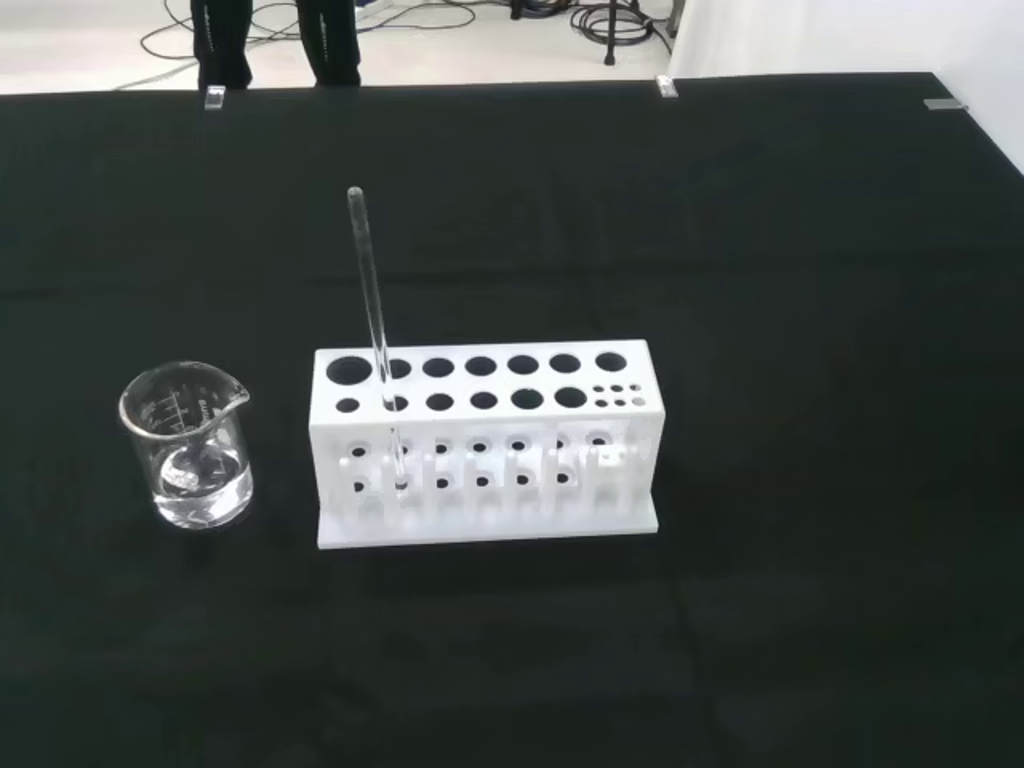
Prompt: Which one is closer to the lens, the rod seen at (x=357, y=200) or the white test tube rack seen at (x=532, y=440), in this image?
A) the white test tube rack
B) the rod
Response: B) the rod

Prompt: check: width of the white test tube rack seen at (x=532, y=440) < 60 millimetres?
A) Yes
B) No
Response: B) No

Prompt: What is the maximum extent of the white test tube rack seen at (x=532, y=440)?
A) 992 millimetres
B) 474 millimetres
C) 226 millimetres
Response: C) 226 millimetres

